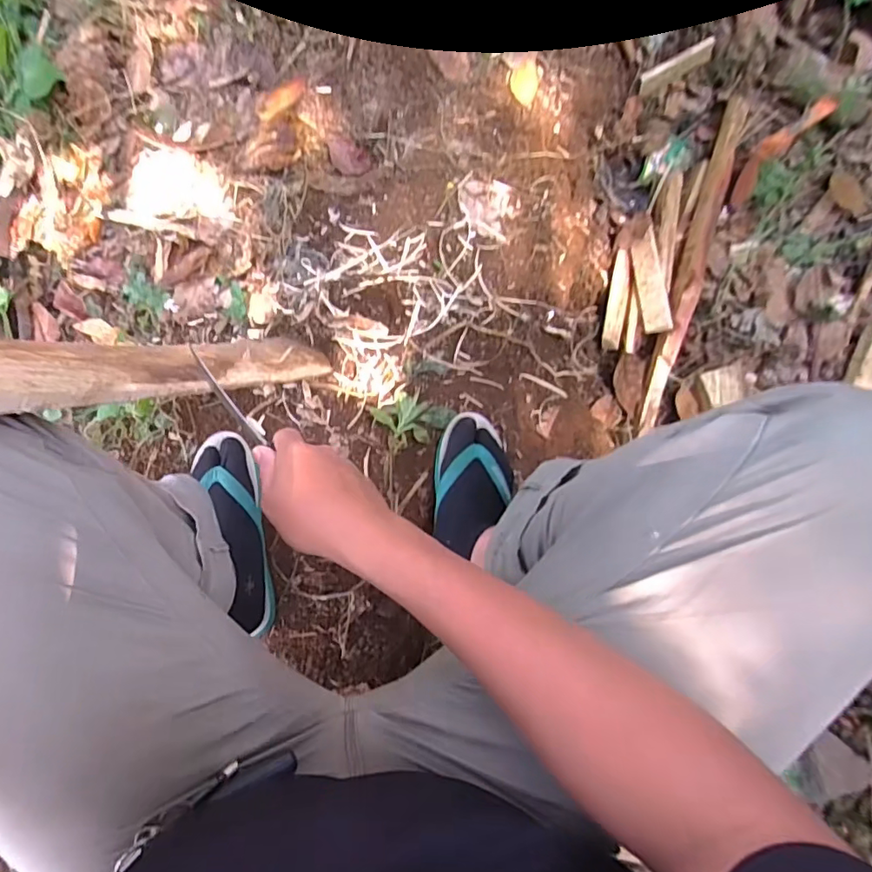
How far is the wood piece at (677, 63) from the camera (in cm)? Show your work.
Endpoints: (638, 90), (713, 49)
Actual span ≈ 15.4 cm
Span in the image = √((713 − 638)² + (90 − 49)²) = 85 px
Focal length ≈ 540 px
Distance from the camera = focal length × actual span / span in the image = 540 × 15.4 / 85 = 97.8 cm
